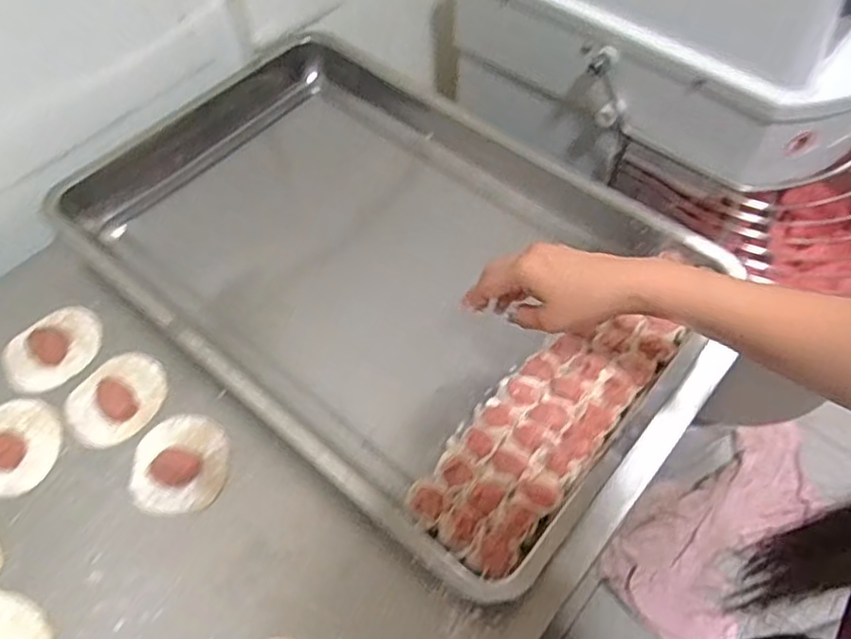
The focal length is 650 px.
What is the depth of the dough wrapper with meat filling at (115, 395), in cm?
57.2
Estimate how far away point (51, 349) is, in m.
0.594
